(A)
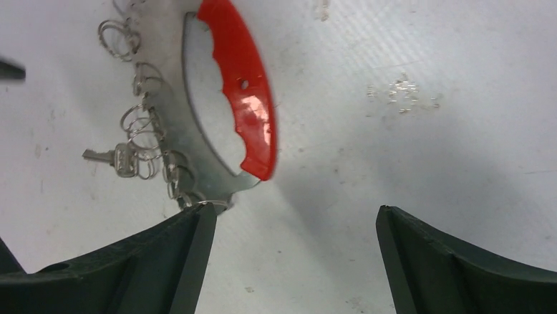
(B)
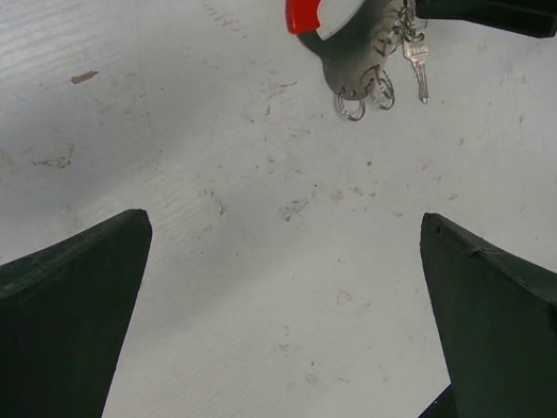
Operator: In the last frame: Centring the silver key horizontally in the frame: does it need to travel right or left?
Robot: Left
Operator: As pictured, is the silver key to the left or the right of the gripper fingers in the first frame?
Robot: Left
